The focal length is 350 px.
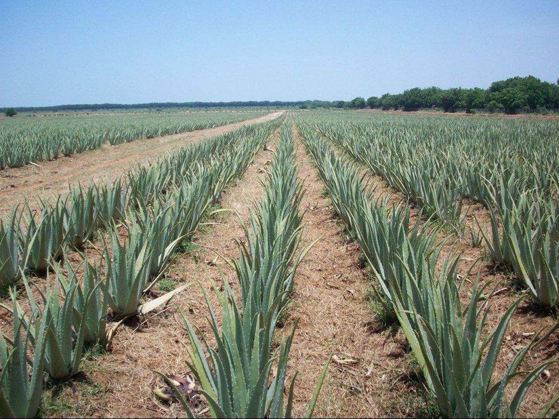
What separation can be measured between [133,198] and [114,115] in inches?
2592

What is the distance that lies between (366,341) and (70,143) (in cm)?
1143

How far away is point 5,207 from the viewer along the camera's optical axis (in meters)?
5.21

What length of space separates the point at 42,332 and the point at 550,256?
283 cm

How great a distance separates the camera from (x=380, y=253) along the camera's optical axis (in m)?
2.49

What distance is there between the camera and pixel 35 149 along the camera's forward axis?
30.2 feet

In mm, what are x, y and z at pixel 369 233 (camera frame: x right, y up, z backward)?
(648, -172, -2494)

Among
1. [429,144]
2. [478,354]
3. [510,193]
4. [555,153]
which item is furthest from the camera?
[429,144]

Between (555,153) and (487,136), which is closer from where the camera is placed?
(555,153)

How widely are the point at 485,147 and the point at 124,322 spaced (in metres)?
7.33

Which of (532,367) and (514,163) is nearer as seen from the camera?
(532,367)

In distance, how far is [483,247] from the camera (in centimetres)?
301

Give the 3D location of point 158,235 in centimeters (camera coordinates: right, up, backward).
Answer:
(-87, -18, -249)

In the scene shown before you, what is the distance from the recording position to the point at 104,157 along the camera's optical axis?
11.0 m

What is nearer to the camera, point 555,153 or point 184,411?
point 184,411

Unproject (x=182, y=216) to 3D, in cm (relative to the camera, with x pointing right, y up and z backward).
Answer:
(-93, -6, -333)

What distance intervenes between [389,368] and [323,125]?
18.7 m

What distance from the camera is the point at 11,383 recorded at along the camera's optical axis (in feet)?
4.31

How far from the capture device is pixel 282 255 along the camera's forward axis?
242 centimetres

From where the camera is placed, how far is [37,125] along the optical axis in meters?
23.1

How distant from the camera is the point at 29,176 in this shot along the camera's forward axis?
7.85 metres

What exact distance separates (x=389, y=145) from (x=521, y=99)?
49.7 metres

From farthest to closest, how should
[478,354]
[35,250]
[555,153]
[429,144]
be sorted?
[429,144]
[555,153]
[35,250]
[478,354]
